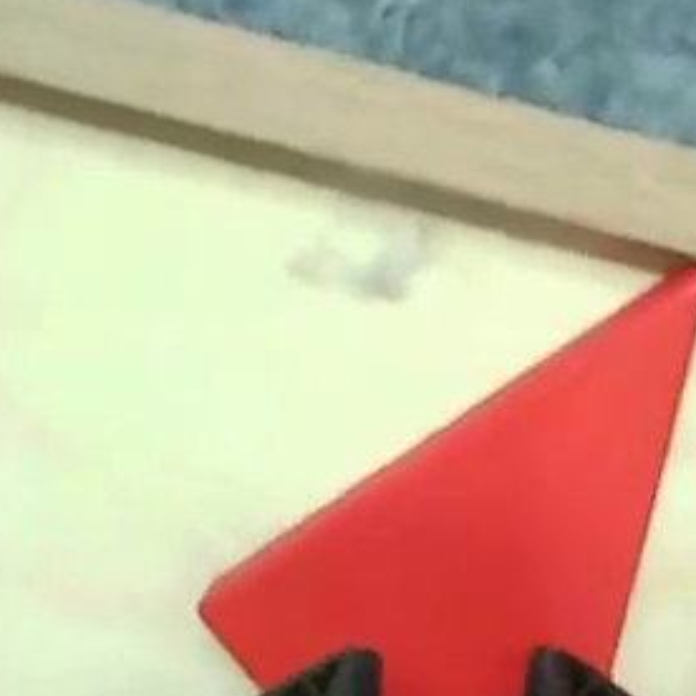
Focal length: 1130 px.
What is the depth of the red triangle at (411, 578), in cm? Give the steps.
True span ~ 4.1 cm
Edge pixels: (270, 542), (619, 632)
Apparent span = sqrt((619 - 270)**2 + (632 - 542)**2) = 360 px
Distance = focal length * true span / apparent span = 1130 * 4.1 / 360 = 12.9 cm
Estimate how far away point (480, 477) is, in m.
0.124
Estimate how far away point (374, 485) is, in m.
0.126
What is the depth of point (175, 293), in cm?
12.6
